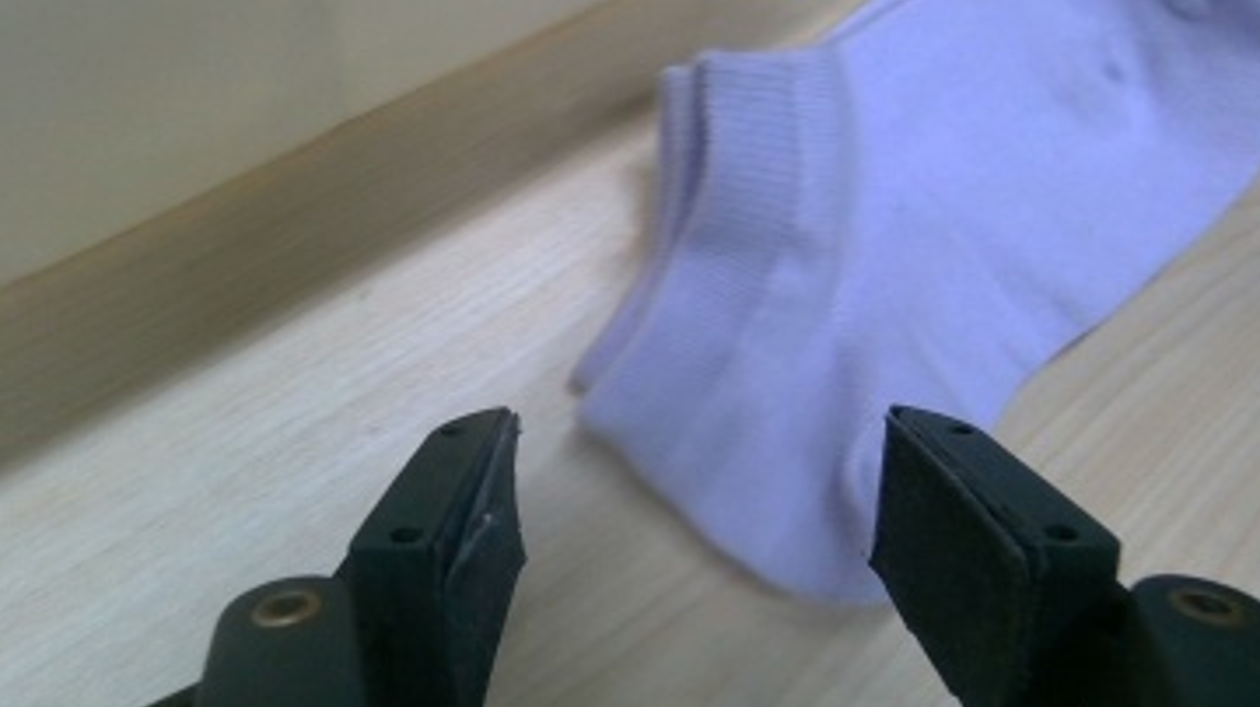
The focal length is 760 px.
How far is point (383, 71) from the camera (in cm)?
13.1
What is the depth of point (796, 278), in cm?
15.6
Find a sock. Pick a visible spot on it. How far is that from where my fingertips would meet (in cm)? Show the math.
Where the fingertips would meet: at (691, 467), depth ~ 11.4 cm
Sock: at (974, 162), depth ~ 17.6 cm
Ahead = object depth - fingertip depth = 17.6 - 11.4 = 6.2 cm
Right of the fingertips ~ 7.1 cm
Down from the fingertips ~ -6.7 cm
Distance = sqrt(ahead**2 + right**2 + down**2) = sqrt(6.2**2 + 7.1**2 + (-6.7)**2) = 11.6 cm
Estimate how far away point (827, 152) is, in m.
0.16
